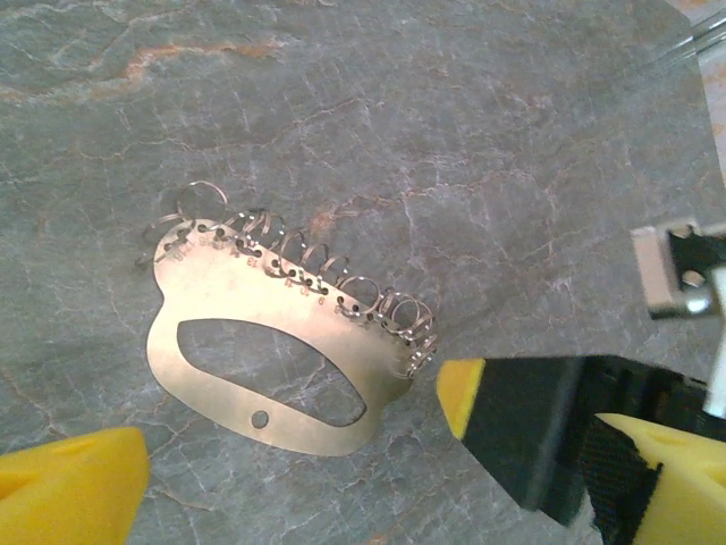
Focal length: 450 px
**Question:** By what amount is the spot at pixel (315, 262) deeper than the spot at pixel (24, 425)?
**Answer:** 0.074 meters

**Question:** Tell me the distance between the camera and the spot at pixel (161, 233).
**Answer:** 0.199 meters

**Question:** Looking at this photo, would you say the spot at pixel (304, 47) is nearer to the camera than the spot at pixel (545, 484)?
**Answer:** no

